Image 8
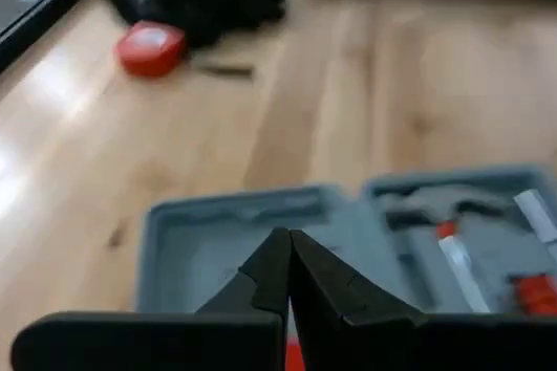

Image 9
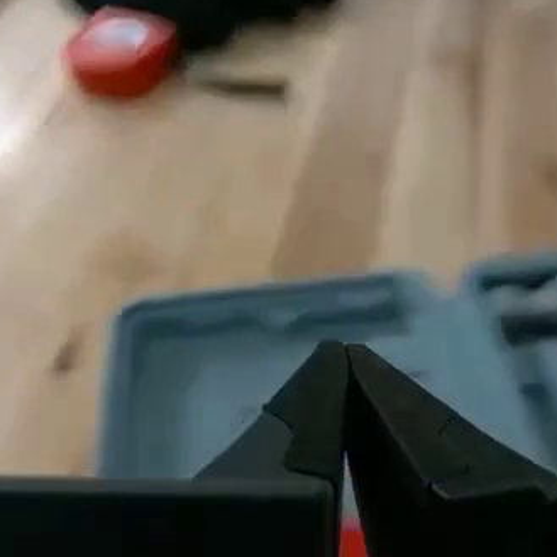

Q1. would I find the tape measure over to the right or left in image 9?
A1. left

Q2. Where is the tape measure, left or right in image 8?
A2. left

